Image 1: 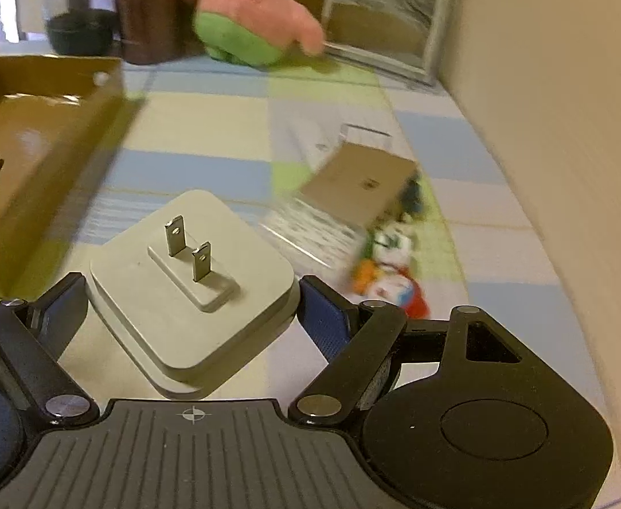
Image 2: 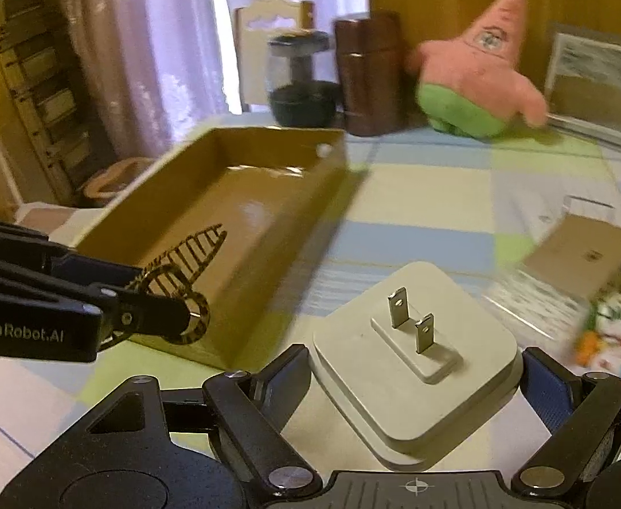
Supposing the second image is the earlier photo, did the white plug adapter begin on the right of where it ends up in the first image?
yes
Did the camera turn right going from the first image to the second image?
no
